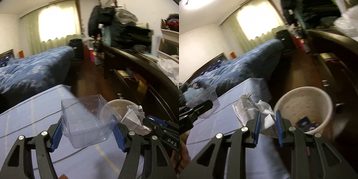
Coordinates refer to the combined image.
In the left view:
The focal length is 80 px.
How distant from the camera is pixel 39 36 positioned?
7.504 ft

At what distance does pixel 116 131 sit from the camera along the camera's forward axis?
0.088 metres

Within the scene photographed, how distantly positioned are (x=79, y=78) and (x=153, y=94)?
1417 millimetres

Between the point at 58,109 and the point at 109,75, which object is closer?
the point at 58,109

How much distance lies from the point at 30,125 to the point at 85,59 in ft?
9.178

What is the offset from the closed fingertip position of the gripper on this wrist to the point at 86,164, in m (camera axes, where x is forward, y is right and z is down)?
(0.012, -0.001, 0.135)

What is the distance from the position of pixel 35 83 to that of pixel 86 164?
1.737ft

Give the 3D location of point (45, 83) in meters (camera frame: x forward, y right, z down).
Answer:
(0.537, -0.305, -0.048)

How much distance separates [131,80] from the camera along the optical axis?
745mm

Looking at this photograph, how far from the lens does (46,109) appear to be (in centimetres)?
30.2

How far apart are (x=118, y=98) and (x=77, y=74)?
1156 millimetres

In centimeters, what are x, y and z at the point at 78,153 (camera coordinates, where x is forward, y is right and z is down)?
(16.6, -2.8, 16.1)

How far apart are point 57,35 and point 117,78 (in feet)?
9.119

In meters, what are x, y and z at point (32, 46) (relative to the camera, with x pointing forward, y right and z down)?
(2.442, -2.237, -1.729)

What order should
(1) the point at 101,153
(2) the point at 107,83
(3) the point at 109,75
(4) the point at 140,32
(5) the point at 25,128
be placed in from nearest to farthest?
(1) the point at 101,153, (5) the point at 25,128, (4) the point at 140,32, (3) the point at 109,75, (2) the point at 107,83

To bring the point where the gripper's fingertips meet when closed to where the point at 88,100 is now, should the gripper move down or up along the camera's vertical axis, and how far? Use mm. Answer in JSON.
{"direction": "up", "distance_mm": 24}

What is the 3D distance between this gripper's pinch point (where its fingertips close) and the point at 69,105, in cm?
3.7

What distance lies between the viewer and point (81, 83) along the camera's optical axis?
1495 millimetres

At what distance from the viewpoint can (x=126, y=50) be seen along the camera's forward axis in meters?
0.656

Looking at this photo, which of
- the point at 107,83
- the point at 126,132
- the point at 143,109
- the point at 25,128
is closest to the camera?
the point at 126,132

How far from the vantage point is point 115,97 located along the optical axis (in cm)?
102.4

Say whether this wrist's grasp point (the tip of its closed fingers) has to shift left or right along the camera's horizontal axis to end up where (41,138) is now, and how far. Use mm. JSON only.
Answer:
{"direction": "left", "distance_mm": 41}

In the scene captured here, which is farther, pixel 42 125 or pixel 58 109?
pixel 58 109

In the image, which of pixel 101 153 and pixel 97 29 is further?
pixel 97 29

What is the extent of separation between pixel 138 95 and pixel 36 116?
25.71 inches

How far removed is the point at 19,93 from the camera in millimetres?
473

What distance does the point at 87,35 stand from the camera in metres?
2.561
